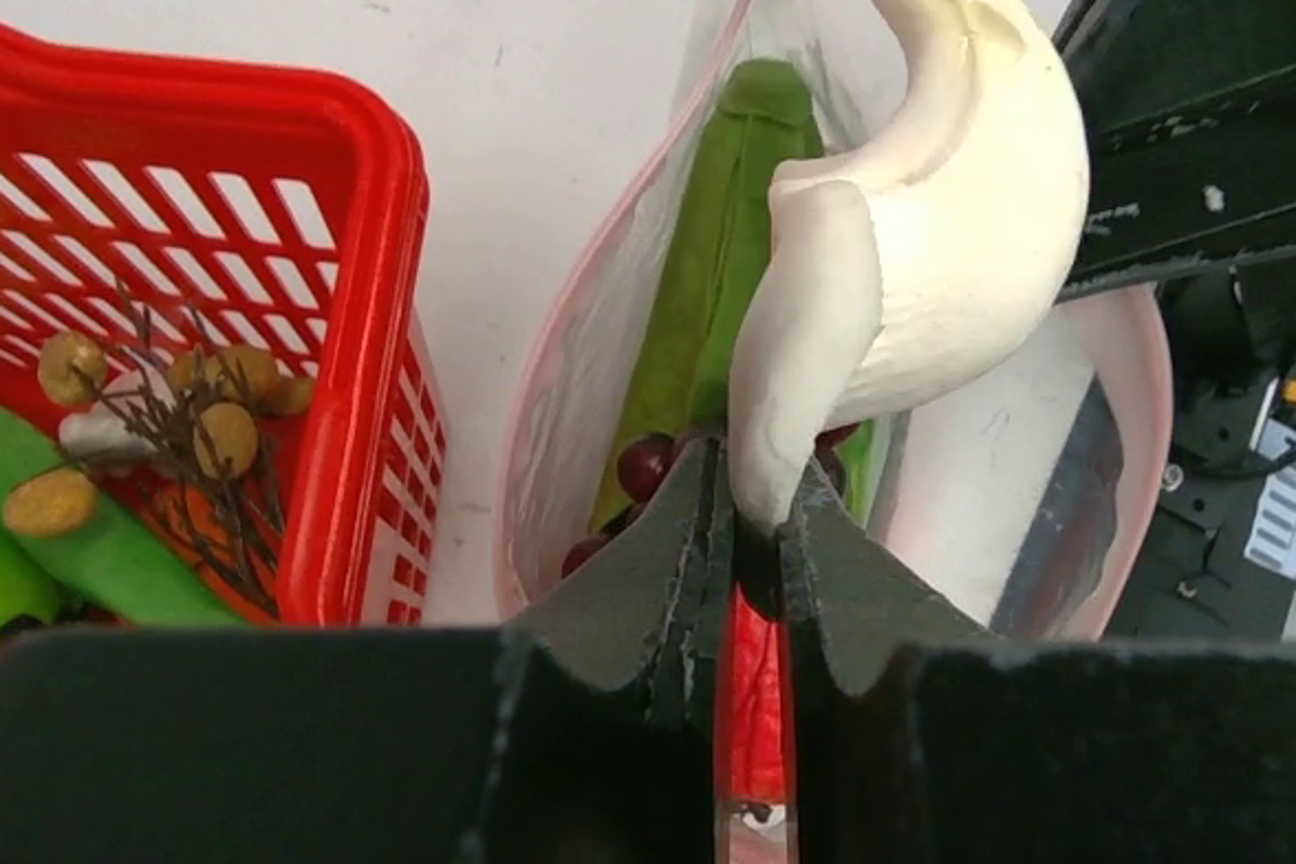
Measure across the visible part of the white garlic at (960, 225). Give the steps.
True size ≈ 4.3 cm
Edges: (770, 193), (1076, 245)
Apparent size = √((1076 - 770)² + (245 - 193)²) = 310 px
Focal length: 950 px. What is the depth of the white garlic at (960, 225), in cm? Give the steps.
Distance = focal length × true size / apparent size = 950 × 4.3 / 310 = 13.2 cm
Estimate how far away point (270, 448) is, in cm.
32.7
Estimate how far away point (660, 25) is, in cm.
51.0
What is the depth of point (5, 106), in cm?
21.6
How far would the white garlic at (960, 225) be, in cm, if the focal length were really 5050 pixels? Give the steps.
Distance = focal length × true size / apparent size = 5050 × 4.3 / 310 = 70.0 cm
